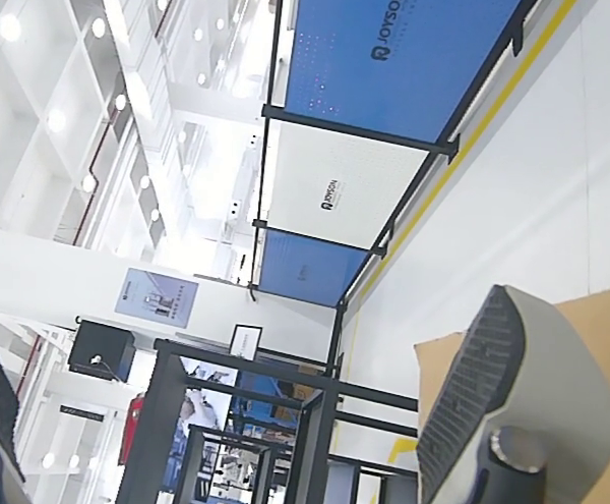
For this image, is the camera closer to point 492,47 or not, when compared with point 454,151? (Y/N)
Y
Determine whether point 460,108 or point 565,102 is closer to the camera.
Point 565,102
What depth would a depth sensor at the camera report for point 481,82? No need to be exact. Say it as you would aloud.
Two hundred fifty-nine centimetres
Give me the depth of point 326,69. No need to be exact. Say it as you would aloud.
Two hundred sixty-seven centimetres
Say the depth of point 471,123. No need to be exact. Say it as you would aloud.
Two hundred eighty-five centimetres
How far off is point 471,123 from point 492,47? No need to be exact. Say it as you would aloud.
Fifty-one centimetres
